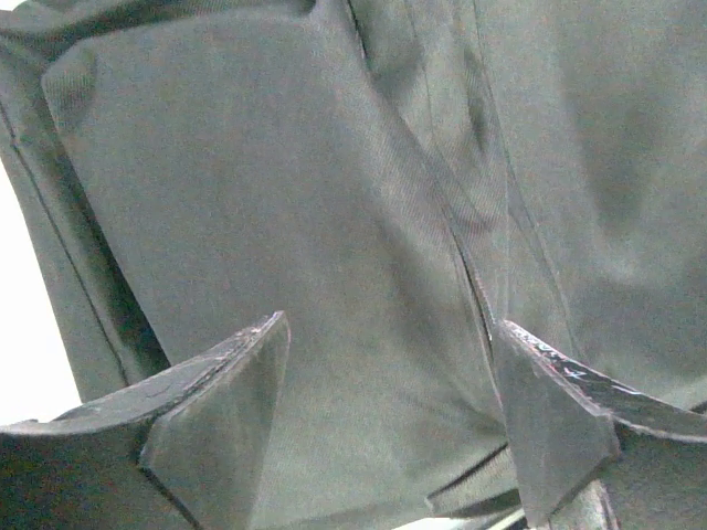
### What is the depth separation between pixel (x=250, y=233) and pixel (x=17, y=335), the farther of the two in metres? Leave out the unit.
0.073

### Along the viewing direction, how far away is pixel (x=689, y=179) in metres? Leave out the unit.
0.231

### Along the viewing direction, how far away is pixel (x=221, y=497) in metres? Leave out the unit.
0.096

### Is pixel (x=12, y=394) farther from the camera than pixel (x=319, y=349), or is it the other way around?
pixel (x=12, y=394)

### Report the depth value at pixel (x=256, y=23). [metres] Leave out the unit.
0.182

